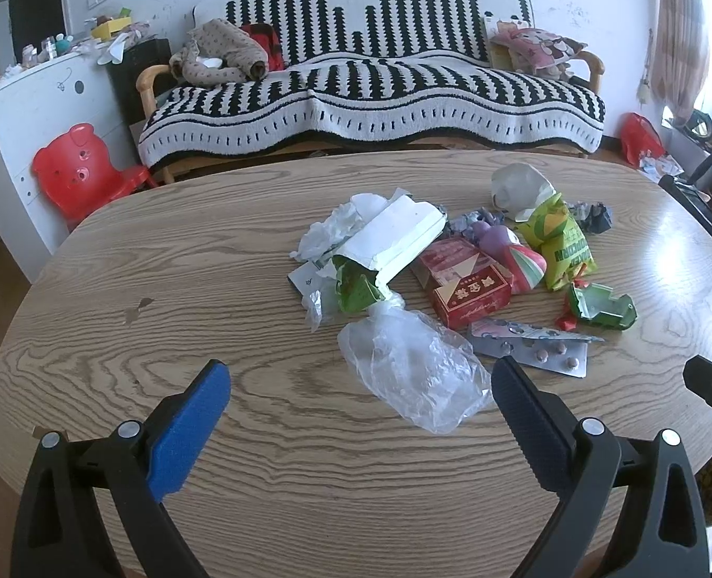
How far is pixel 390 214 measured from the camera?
25.2 centimetres

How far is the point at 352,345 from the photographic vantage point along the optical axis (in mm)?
205

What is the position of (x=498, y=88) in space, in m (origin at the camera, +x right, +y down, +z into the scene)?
(0.444, -0.611, 0.784)

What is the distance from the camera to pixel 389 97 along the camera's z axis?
80.3 cm

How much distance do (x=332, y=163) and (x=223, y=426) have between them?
0.396 m

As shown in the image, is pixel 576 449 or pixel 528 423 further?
pixel 528 423

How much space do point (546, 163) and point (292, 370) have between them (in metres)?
0.513

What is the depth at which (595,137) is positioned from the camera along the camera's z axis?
838mm

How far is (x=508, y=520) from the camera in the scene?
14.7cm

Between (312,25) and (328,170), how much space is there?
1103mm

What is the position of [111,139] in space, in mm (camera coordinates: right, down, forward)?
(-1158, -681, 1070)

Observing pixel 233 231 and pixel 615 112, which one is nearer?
pixel 233 231

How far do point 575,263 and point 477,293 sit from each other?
0.421 ft

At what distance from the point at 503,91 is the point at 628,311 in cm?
87.1

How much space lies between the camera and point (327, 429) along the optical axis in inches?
8.03

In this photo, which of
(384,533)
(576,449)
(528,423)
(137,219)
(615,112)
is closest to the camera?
(576,449)

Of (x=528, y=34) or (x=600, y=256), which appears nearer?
(x=600, y=256)

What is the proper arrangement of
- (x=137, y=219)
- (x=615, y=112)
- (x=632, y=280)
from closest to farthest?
1. (x=632, y=280)
2. (x=137, y=219)
3. (x=615, y=112)

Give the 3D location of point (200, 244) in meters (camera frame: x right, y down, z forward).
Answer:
(-0.187, -0.051, 0.353)

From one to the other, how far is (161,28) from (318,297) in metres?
1.793

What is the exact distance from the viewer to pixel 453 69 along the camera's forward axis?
2.807 ft

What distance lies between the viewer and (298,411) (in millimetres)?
214

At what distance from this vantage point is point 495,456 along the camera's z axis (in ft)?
0.589
